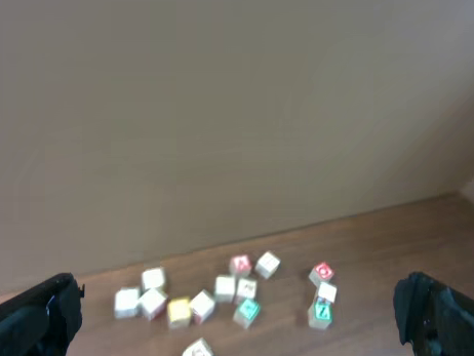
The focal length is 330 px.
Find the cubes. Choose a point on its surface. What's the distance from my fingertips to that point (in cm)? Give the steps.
Where the fingertips would meet: at (239, 291), depth ≈ 9.5 cm
Cubes: at (244, 313), depth ≈ 51.9 cm
Forward = object depth - fingertip depth = 51.9 - 9.5 = 42.4 cm
Right of the fingertips ≈ 0.4 cm
Down from the fingertips ≈ 18.6 cm
Total distance = sqrt(forward^2 + right^2 + down^2) = sqrt(42.4^2 + 0.4^2 + 18.6^2) = 46.3 cm
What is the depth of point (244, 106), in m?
0.44
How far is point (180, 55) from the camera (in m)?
0.36
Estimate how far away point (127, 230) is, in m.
0.52
